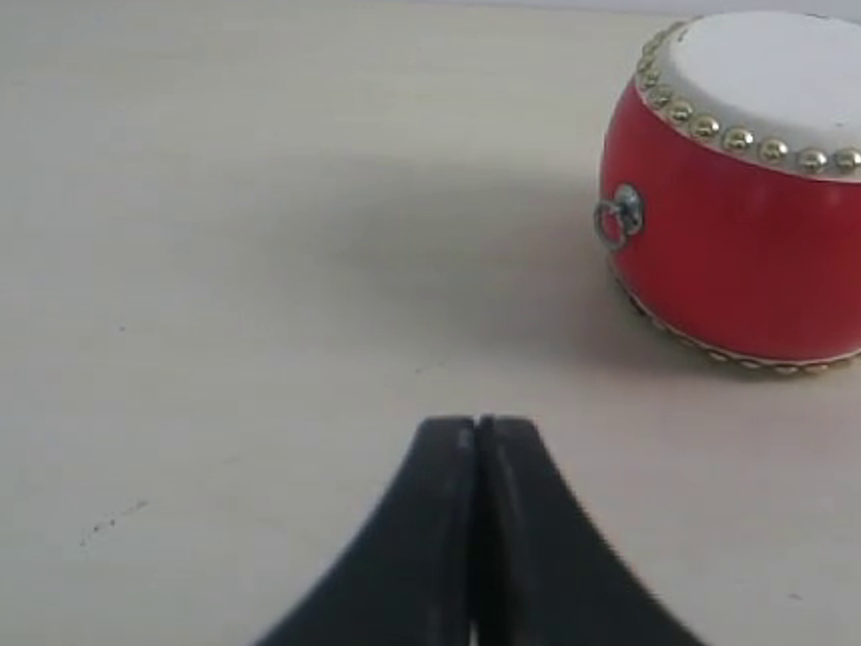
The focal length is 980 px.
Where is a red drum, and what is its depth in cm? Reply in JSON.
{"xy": [785, 169], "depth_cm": 33.2}
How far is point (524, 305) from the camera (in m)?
0.420
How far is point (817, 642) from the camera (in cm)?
29.8
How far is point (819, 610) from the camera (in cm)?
30.7
